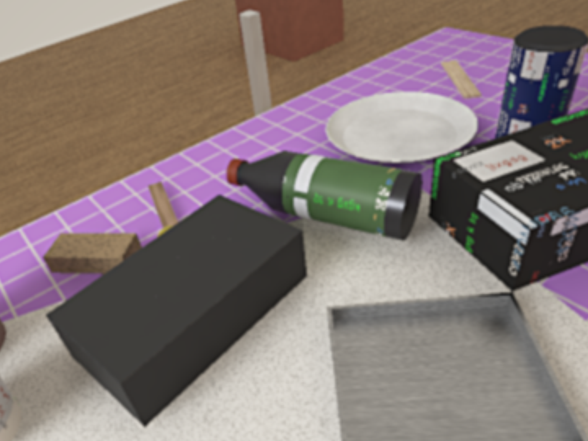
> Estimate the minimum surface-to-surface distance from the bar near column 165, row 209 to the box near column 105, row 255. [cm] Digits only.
2.7
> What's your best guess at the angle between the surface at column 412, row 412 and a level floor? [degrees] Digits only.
0
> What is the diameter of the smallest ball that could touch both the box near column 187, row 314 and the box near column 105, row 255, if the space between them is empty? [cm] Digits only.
4.6
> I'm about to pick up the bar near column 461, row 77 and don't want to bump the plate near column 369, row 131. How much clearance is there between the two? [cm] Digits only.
4.6
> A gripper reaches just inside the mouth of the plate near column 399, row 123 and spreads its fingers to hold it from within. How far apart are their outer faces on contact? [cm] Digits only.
17.7
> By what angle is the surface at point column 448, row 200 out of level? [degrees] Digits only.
90
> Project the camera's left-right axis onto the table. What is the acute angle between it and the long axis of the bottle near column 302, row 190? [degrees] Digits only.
28
